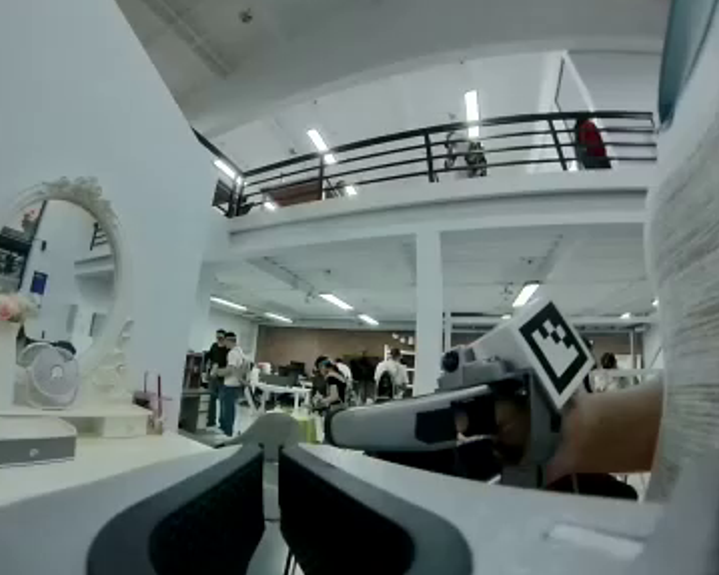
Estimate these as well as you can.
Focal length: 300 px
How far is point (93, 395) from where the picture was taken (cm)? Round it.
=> 72 cm
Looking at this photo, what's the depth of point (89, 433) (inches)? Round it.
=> 24 in
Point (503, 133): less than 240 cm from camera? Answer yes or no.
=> no
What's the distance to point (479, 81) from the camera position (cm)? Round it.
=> 417 cm
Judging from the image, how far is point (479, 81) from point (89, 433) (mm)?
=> 5709 mm
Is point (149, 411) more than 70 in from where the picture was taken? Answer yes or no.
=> no
